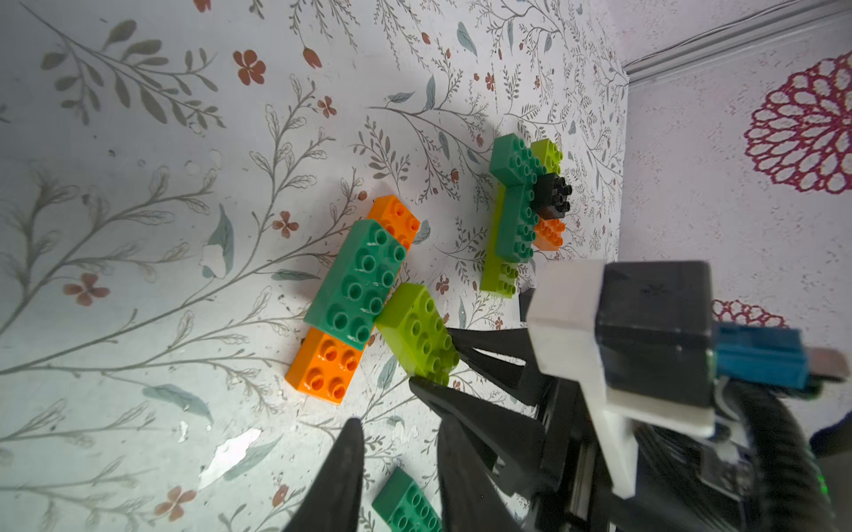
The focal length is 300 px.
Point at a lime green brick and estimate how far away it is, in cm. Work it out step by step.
Position in the image: (409, 324)
Endpoints: (393, 353), (443, 322)
Span in the image = sqrt((443 - 393)^2 + (353 - 322)^2) = 59 px
True span ≈ 3.4 cm
Distance from the camera = focal length * true span / span in the image = 300 * 3.4 / 59 = 17.3 cm
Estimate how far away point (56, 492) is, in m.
0.117
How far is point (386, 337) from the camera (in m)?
0.179
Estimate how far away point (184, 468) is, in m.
0.144
